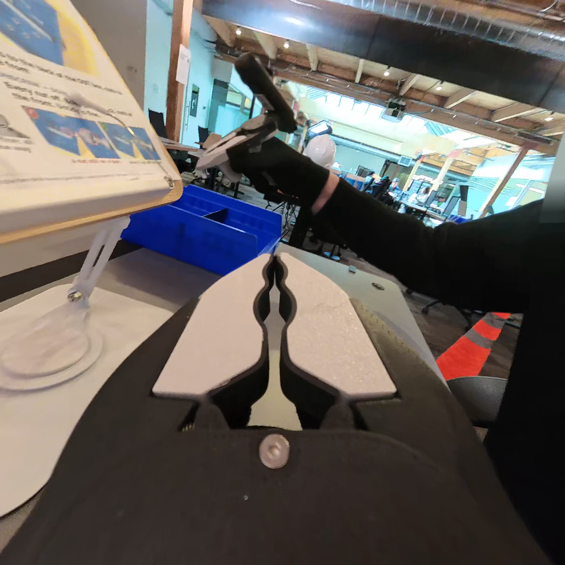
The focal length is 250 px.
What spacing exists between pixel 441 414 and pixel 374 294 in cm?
57.1

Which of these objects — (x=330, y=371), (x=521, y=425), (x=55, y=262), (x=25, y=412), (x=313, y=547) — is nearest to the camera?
(x=313, y=547)

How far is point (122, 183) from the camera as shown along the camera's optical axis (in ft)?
0.619

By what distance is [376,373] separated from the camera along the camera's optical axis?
6.9 cm

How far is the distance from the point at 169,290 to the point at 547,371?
0.482 meters

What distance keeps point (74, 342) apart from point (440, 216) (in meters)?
5.138

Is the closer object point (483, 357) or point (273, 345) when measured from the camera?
point (273, 345)

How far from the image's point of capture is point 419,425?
58 millimetres

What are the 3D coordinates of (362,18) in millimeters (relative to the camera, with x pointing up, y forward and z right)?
(3347, 3123, 1009)

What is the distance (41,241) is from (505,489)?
706 mm

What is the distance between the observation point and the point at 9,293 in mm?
292

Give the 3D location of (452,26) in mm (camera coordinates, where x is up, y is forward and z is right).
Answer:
(2769, 2692, 1832)

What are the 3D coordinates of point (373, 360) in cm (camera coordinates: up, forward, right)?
(-2.2, 7.3, 2.6)

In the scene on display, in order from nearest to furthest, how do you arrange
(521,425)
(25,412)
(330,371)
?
(330,371)
(25,412)
(521,425)

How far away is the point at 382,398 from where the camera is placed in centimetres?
6.4

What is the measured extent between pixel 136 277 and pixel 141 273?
1.5 cm

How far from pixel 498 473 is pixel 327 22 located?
469.6 cm

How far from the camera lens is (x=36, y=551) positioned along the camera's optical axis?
1.59 inches

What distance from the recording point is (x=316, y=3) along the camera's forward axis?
3162 millimetres

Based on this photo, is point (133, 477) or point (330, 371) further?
point (330, 371)

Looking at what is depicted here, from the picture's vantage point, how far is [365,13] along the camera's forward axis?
10.140 ft

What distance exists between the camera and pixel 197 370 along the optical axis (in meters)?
0.068

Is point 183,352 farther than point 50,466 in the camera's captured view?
No
